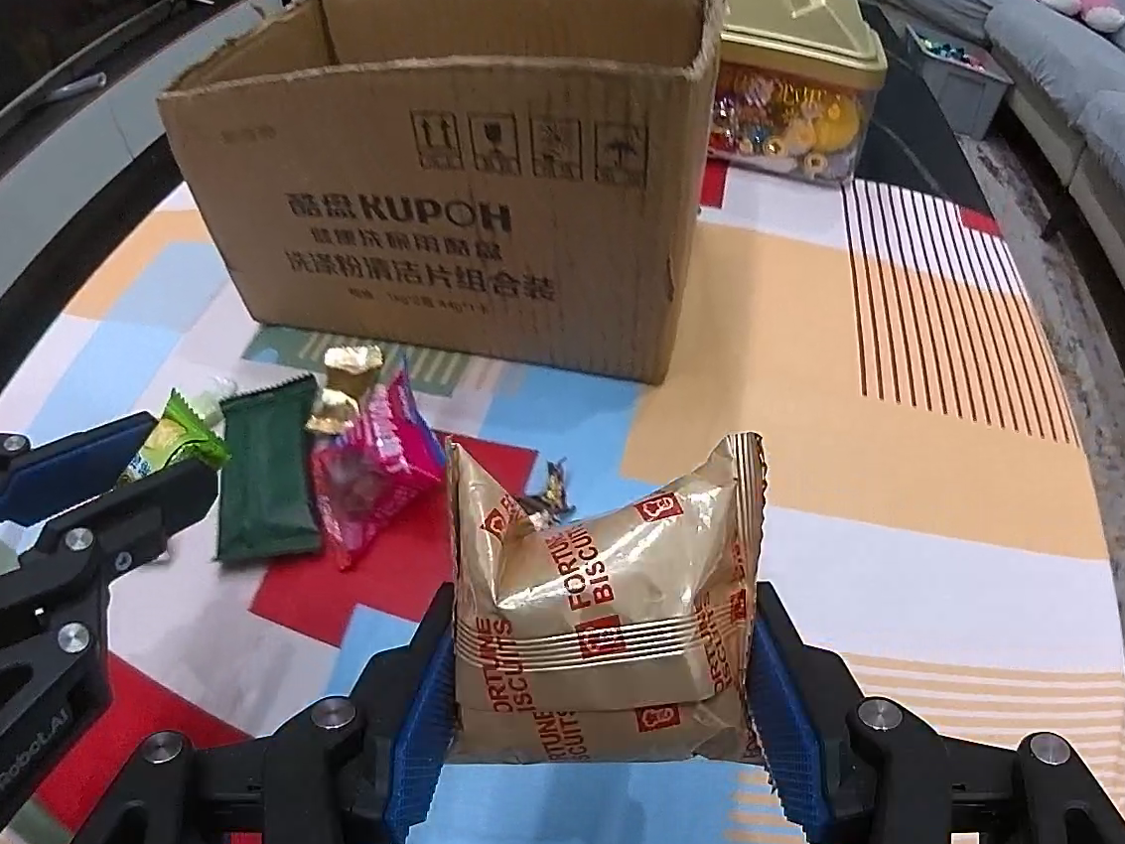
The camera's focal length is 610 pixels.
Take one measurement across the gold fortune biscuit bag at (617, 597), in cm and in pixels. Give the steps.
True span ≈ 5.0 cm
Opposite edges: (455, 598), (754, 597)
Span in the image = sqrt((754 - 455)^2 + (598 - 597)^2) = 299 px
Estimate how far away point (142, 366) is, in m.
0.294
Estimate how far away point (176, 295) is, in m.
0.331
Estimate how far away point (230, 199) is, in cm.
22.6
